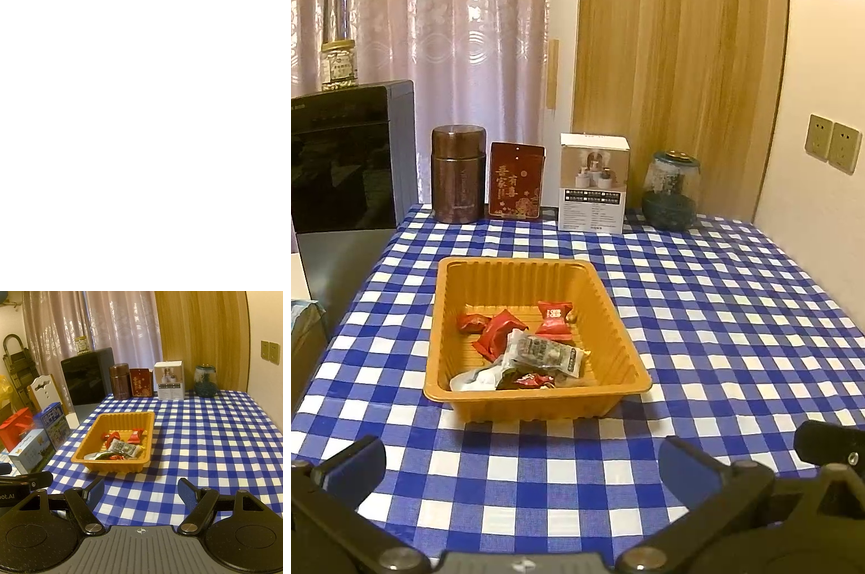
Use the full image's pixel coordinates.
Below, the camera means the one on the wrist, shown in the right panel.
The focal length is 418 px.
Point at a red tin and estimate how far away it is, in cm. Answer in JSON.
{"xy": [516, 179], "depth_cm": 80.0}
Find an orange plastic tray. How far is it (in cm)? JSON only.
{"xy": [445, 297], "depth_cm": 49.2}
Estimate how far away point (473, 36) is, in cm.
133.7
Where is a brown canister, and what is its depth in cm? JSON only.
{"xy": [458, 174], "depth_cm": 77.8}
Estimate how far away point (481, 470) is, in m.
0.372
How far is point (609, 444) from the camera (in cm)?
40.3
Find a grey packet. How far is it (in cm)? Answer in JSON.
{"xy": [548, 356], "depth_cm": 46.6}
